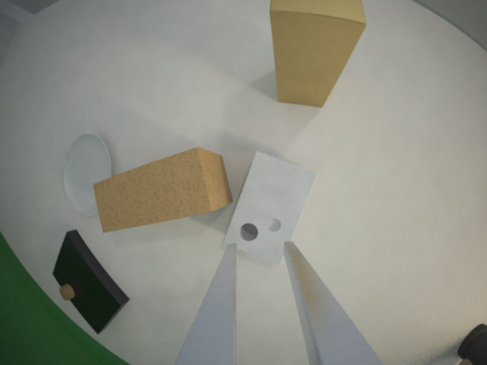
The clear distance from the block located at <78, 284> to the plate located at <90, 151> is 0.043 meters.
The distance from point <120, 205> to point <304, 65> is 0.223 meters.
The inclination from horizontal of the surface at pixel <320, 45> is 90 deg.
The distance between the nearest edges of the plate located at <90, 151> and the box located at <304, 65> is 0.257 meters.
